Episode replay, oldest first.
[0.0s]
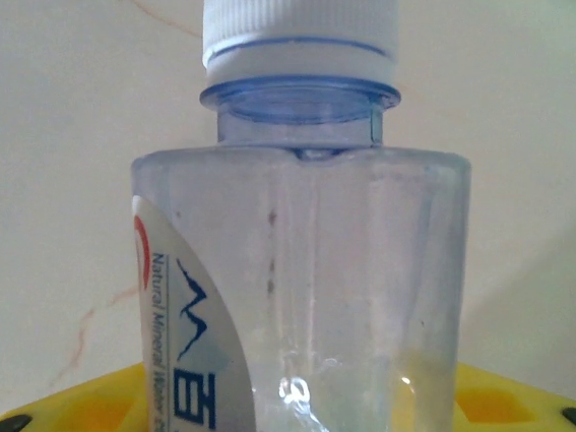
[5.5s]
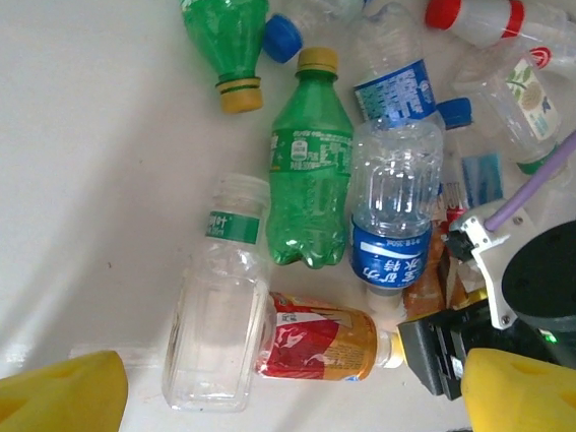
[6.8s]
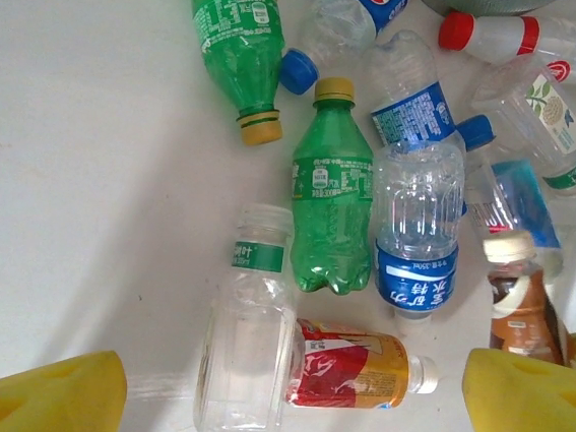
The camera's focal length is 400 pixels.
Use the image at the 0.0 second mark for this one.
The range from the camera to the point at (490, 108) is 6.9 in.
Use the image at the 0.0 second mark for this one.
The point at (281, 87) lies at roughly 2.6 in from the camera.
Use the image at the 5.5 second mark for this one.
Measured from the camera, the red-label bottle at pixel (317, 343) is 11.3 in away.
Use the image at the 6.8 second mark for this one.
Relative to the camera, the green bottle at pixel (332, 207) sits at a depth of 11.1 in.
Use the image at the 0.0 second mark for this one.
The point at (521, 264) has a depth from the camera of 7.5 in.
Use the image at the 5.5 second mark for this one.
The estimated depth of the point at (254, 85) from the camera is 10.8 in.
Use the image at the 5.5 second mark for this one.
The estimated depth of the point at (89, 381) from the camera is 3.1 in.
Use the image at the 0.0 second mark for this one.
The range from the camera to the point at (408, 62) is 6.5 in.
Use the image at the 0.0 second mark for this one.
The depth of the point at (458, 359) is 7.4 in.
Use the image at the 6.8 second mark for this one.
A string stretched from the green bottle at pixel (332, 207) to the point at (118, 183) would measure 6.2 in.
